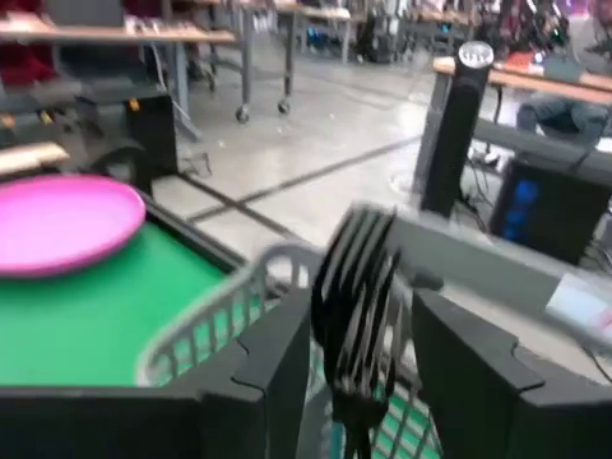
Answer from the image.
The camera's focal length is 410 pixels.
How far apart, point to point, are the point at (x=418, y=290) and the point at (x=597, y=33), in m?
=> Around 3.13 meters.
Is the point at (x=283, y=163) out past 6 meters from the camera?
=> No
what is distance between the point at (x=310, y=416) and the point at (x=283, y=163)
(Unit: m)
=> About 2.85 meters, straight-line.
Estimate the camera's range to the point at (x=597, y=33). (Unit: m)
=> It's about 2.41 meters away.
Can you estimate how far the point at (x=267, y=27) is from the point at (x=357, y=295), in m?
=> Around 5.68 meters.
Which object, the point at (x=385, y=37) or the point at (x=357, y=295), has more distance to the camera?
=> The farther one is the point at (x=385, y=37).
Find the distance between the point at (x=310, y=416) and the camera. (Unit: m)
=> I'd estimate 0.17 meters.
